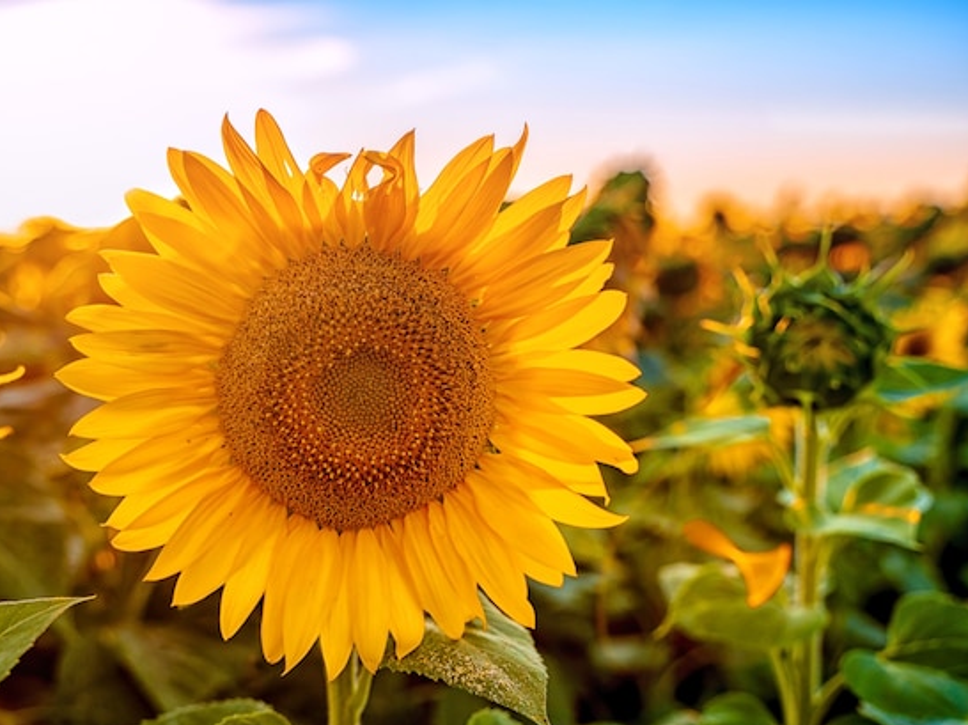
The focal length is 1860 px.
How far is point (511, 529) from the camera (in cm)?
73.2
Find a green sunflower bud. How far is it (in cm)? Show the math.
Pixel: (814, 339)
Edge pixels: (745, 360), (882, 319)
Size in the image = √((882 - 745)² + (360 - 319)²) = 143 px
Physical size ≈ 7.2 cm
Distance = focal length · physical size / size in the image = 1860 · 7.2 / 143 = 93.7 cm
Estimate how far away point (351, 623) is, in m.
0.73
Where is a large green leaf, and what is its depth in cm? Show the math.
Pixel: (729, 610)
Edge pixels: (663, 589), (812, 633)
Size in the image = √((812 - 663)² + (633 - 589)²) = 155 px
Physical size ≈ 8.0 cm
Distance = focal length · physical size / size in the image = 1860 · 8.0 / 155 = 96.0 cm
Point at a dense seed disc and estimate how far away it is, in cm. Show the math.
Pixel: (355, 389)
Edge pixels: (302, 513), (408, 265)
Size in the image = √((408 - 302)² + (513 - 265)²) = 270 px
Physical size ≈ 10.8 cm
Distance = focal length · physical size / size in the image = 1860 · 10.8 / 270 = 74.4 cm
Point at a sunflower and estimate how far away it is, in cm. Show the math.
Pixel: (351, 389)
Edge pixels: (59, 373), (639, 399)
Size in the image = √((639 - 59)² + (399 - 373)²) = 581 px
Physical size ≈ 22.9 cm
Distance = focal length · physical size / size in the image = 1860 · 22.9 / 581 = 73.3 cm
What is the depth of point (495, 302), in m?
0.73
